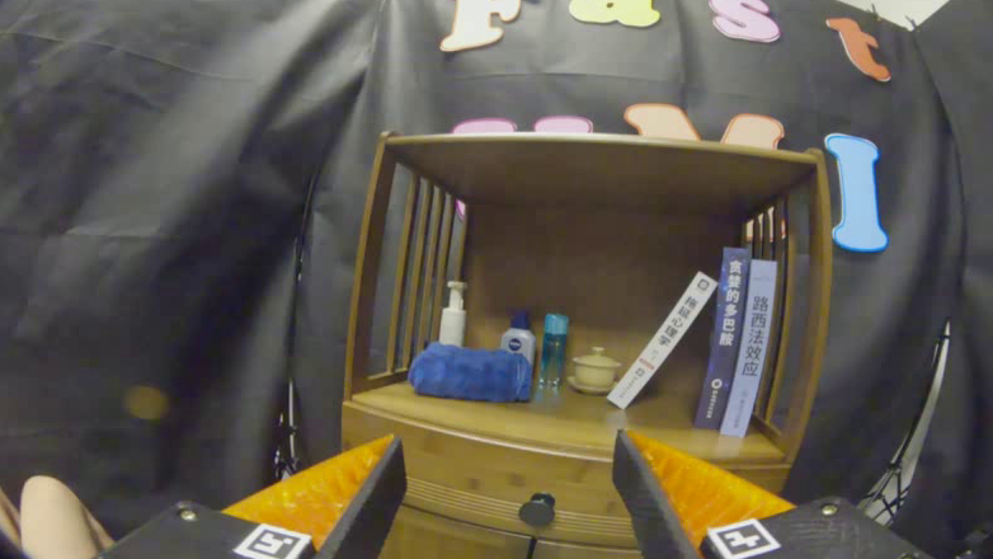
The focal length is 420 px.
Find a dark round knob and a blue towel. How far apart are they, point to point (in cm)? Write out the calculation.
Dark round knob: pixel (536, 515), depth ≈ 39.4 cm
Blue towel: pixel (485, 375), depth ≈ 55.3 cm
Gap in the image plane ≈ 16.4 cm
Depth gap = 55.3 − 39.4 = 15.9 cm
Distance = √(gap in the image plane² + depth gap²) = √(16.4² + 15.9²) = 22.8 cm
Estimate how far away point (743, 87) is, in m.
0.755
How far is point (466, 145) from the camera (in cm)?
49.0
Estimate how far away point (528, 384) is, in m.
0.573
